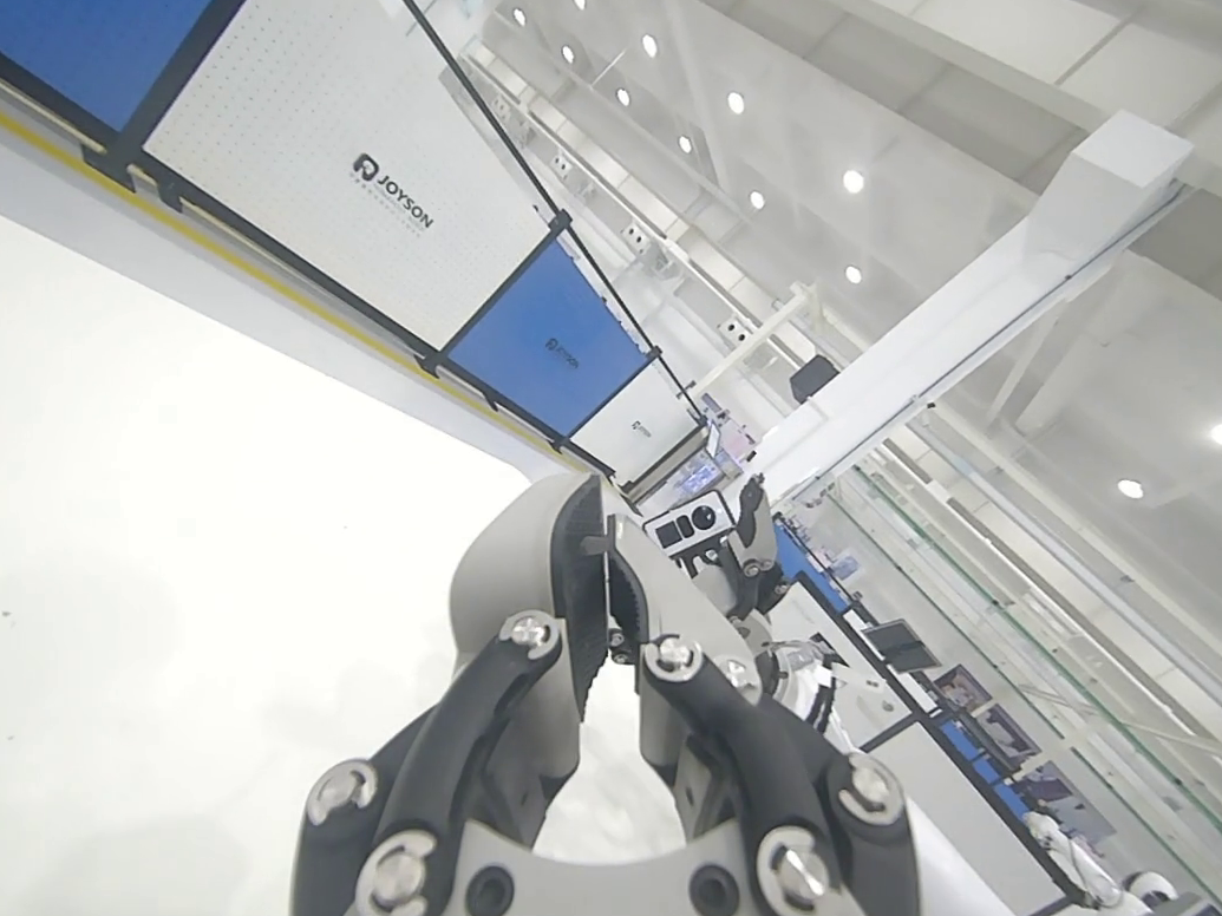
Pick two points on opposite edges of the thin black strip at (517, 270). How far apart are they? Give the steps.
Actual size ≈ 81.8 cm
Edges: (450, 351), (566, 214)
Size in pixels = √((566 − 450)² + (351 − 214)²) = 180 px
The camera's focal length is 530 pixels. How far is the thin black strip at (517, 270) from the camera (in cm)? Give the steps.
Distance = focal length × actual size / size in pixels = 530 × 81.8 / 180 = 240.9 cm
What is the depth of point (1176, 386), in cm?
315.2
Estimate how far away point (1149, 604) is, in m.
3.999
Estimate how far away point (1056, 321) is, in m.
3.629
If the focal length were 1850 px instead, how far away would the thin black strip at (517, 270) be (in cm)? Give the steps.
Distance = focal length × actual size / size in pixels = 1850 × 81.8 / 180 = 840.7 cm
